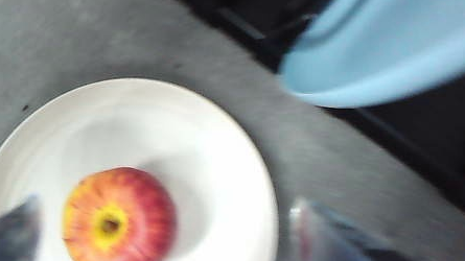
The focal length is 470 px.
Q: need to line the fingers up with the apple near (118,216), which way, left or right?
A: left
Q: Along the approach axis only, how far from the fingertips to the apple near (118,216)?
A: 4.5 in
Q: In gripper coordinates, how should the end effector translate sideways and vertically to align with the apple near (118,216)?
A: 1.1 in to the left, then 2.9 in down
